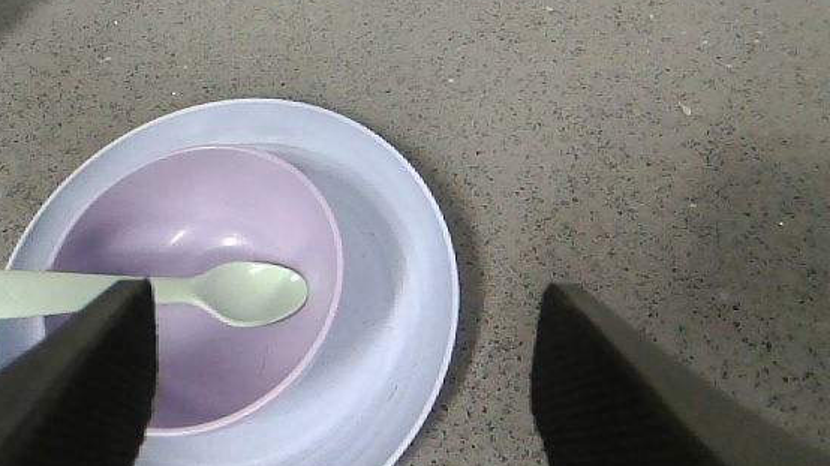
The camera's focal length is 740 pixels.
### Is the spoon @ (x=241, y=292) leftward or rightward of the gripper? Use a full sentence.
Aligning the TCP with the spoon @ (x=241, y=292) requires a shift to the left.

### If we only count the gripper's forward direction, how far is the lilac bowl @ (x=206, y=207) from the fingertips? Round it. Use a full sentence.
Moving straight along its axis, the tool tip reaches the level of the lilac bowl @ (x=206, y=207) after 24 centimeters.

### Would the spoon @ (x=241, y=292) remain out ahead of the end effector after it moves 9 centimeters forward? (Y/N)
Y

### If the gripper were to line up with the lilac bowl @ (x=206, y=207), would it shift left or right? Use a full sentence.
To line up with the lilac bowl @ (x=206, y=207), the gripper must shift left.

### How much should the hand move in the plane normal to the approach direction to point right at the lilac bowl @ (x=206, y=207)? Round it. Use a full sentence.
To line the gripper up with the lilac bowl @ (x=206, y=207) in its own frame, it should move 7 centimeters left and 10 centimeters down.

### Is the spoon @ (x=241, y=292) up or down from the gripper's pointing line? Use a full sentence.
For pointing at the spoon @ (x=241, y=292), the required vertical shift in the gripper frame is down.

